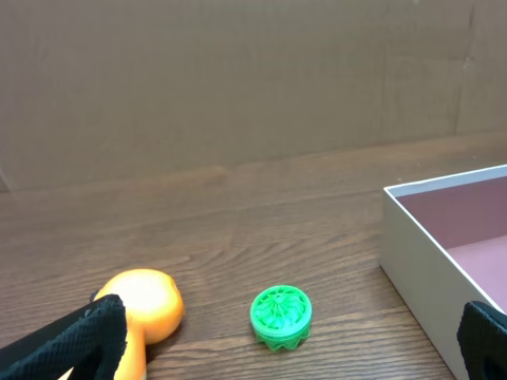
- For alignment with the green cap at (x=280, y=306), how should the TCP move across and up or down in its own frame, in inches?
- 0.5 in left, 5.5 in down
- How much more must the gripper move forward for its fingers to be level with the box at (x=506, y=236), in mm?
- 243 mm
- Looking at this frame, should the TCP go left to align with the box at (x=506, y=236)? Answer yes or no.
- No
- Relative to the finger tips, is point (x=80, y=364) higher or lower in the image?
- Lower
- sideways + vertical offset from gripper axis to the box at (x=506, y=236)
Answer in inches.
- 9.1 in right, 5.4 in down
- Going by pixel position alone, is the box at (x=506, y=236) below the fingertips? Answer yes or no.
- No
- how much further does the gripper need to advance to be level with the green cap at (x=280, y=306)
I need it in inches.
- 5.6 in
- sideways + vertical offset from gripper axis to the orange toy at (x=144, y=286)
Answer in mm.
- 120 mm left, 116 mm down
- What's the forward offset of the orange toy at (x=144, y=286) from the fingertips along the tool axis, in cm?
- 13.9 cm
